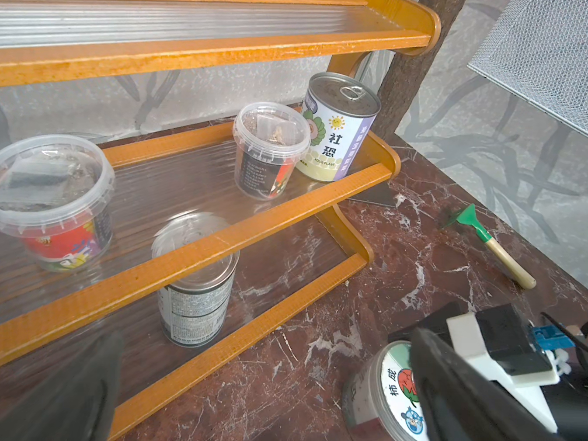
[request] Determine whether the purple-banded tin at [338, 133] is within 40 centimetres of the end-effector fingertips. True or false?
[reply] true
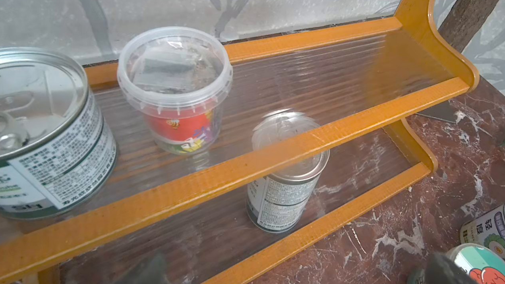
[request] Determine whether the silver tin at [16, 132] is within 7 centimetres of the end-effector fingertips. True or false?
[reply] false
